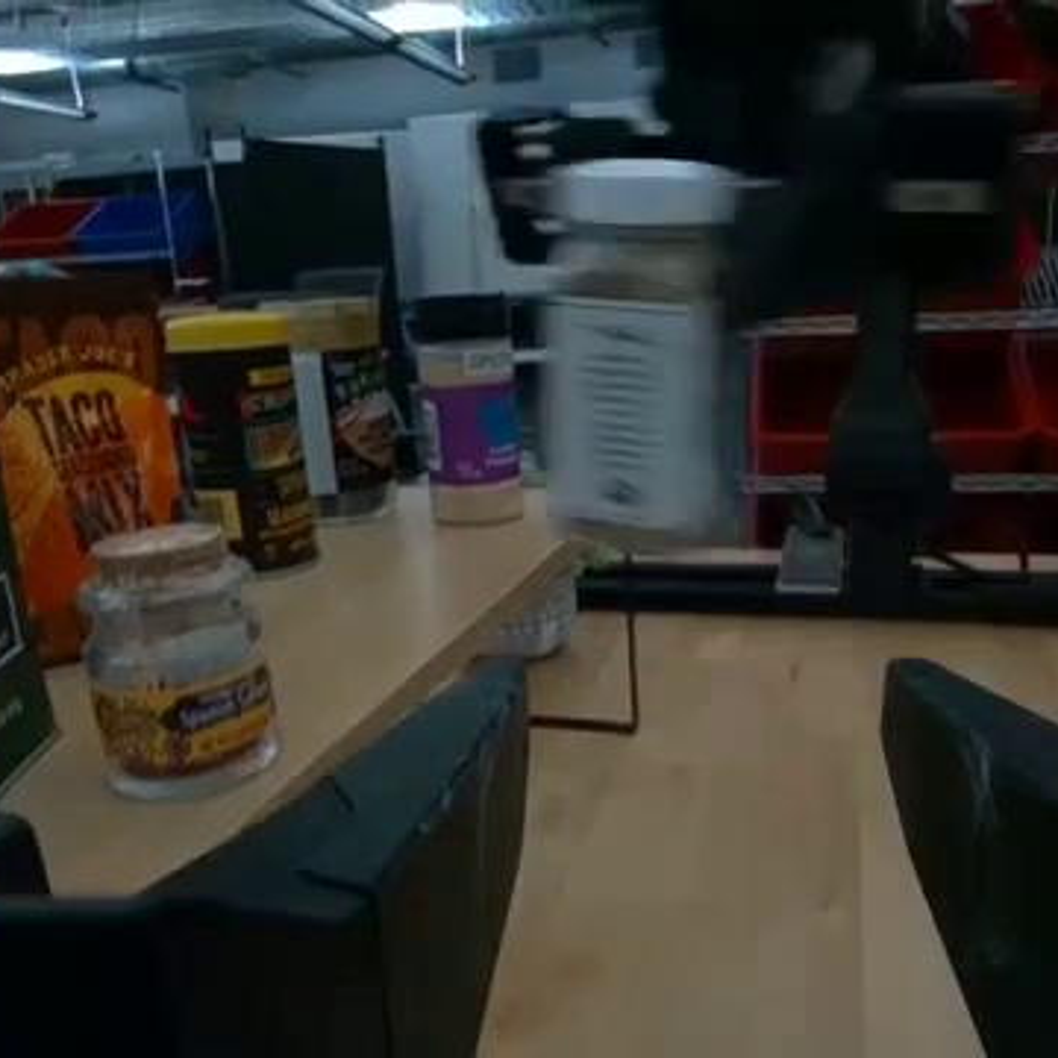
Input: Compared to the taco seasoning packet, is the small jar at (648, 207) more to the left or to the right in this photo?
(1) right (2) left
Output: (1) right
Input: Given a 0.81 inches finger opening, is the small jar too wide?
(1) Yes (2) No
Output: (1) Yes
